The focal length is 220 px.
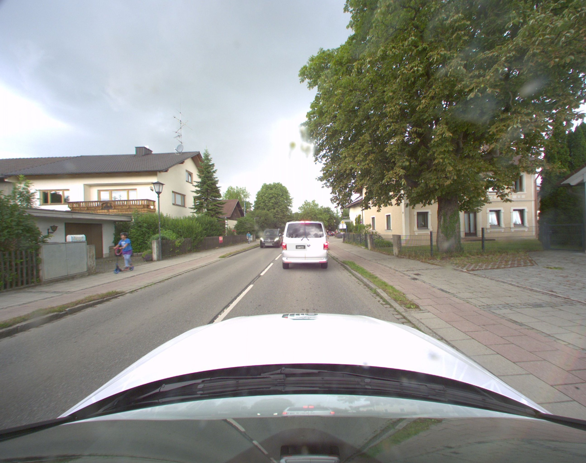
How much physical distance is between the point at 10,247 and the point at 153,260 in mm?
5581

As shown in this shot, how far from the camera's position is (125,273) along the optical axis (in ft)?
27.8

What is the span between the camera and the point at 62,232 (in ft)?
40.3

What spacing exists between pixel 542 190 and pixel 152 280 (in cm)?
1902

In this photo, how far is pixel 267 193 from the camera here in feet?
190

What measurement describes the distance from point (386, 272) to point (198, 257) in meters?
10.8

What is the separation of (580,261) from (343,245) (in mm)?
14888

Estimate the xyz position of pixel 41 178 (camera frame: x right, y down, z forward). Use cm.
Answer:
(-2207, -438, 1893)

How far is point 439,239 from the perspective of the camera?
997cm

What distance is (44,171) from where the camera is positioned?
61.5ft

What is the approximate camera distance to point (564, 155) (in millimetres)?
11389

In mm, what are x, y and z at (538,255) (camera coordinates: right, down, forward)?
(8856, 910, 8032)

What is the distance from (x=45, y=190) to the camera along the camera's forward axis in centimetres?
1900

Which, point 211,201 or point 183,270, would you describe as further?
point 211,201

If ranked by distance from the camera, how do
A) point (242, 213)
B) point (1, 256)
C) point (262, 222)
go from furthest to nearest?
point (242, 213) → point (262, 222) → point (1, 256)

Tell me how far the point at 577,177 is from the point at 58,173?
3135cm

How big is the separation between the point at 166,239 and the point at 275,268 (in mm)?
7695

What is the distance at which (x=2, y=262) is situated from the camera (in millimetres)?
6113

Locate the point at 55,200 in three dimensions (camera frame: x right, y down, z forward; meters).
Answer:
(-23.96, -2.87, 21.74)

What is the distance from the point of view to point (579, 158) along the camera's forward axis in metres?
11.0

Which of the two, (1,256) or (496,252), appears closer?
(1,256)

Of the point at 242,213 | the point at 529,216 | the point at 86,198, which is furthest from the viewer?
the point at 242,213

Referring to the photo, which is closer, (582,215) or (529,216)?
(582,215)
